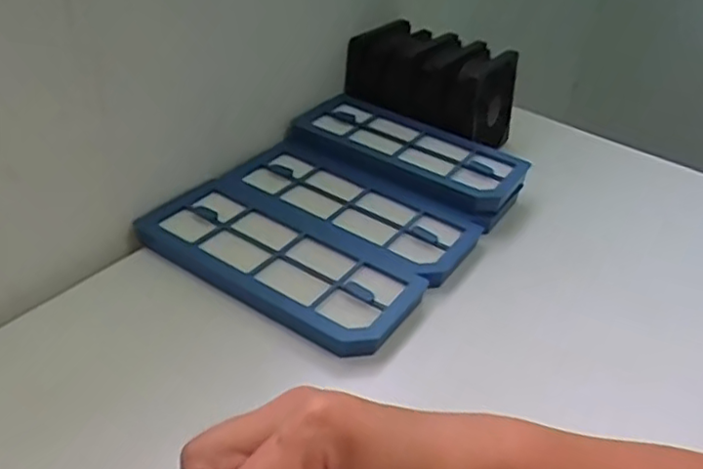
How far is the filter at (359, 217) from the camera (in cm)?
53.8
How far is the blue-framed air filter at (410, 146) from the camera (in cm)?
59.4
